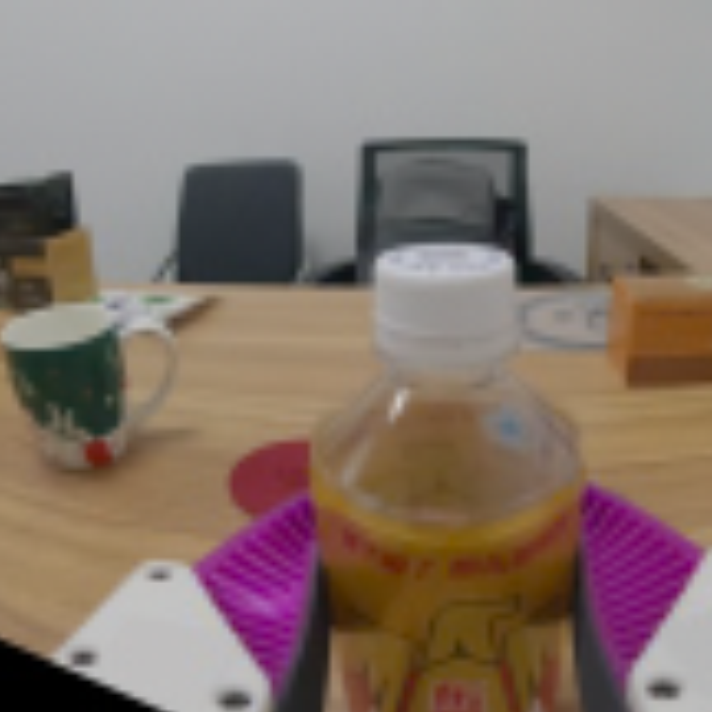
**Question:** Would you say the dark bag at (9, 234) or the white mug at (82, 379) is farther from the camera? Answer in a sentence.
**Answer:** Between the dark bag at (9, 234) and the white mug at (82, 379), the more distant from the lens is the dark bag.

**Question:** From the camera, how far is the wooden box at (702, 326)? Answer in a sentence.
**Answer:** Seen from the camera, the wooden box at (702, 326) lies at a depth of 0.40 m.

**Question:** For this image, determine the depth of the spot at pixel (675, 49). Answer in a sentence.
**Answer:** From the viewpoint of this photo, the spot at pixel (675, 49) is 1.39 m away.

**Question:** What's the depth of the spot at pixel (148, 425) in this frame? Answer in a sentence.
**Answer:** The camera sees the spot at pixel (148, 425) at a depth of 0.42 m.

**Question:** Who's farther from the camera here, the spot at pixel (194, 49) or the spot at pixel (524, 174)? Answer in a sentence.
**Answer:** Of the spot at pixel (194, 49) and the spot at pixel (524, 174), the camera is farther from the spot at pixel (194, 49).

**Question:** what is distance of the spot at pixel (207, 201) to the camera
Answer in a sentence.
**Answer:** The camera is separated from the spot at pixel (207, 201) by 1.55 m.

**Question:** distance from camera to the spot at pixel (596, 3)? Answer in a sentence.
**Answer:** In this image, the depth of the spot at pixel (596, 3) is roughly 1.38 m.

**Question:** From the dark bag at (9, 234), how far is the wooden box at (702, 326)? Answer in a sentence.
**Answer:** A string stretched from the dark bag at (9, 234) to the wooden box at (702, 326) would measure 0.75 m.

